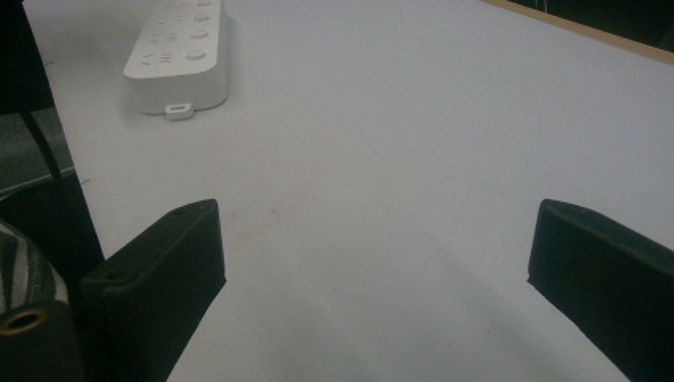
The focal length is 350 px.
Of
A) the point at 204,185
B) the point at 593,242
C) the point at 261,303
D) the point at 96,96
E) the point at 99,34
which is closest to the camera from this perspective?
the point at 593,242

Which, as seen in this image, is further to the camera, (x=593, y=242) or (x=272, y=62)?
(x=272, y=62)

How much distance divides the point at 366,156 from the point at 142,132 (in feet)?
0.535

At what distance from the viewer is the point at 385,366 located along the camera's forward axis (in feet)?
0.464

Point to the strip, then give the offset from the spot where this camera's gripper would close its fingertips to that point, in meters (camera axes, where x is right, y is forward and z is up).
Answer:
(178,54), offset (-0.133, 0.159, 0.117)

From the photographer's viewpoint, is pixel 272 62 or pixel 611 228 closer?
pixel 611 228

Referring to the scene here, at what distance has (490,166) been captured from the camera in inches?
9.08

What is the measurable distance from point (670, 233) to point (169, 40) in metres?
0.375

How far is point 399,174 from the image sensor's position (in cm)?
22.3

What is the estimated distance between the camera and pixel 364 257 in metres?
0.179

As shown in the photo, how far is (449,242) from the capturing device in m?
0.186

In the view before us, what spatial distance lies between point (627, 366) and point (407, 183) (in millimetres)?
152

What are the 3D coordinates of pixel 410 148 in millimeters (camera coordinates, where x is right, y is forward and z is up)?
(53, 242, 30)

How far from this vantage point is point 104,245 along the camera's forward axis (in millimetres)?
180

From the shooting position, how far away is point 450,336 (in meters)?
0.150

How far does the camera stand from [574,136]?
25.6cm

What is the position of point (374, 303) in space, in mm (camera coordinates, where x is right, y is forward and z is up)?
(18, 161, -52)

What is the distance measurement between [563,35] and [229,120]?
38.6 centimetres
